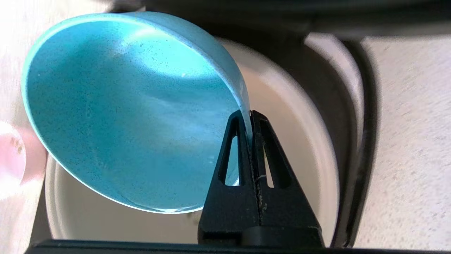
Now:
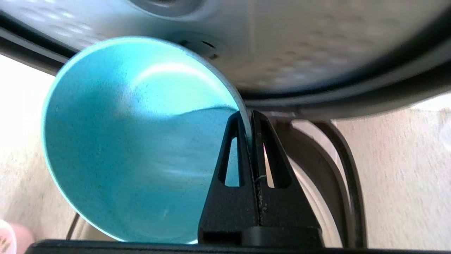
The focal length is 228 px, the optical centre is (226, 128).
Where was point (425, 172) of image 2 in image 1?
out of view
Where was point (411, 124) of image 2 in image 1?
out of view
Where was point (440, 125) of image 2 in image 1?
out of view
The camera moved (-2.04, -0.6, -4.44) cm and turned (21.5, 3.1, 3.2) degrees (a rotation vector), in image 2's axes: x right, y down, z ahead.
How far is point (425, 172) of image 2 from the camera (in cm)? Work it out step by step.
Match in image 1: out of view, so can't triangulate
Depth: about 36.7 cm
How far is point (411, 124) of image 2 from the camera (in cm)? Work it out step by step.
Match in image 1: out of view, so can't triangulate
Depth: about 39.2 cm
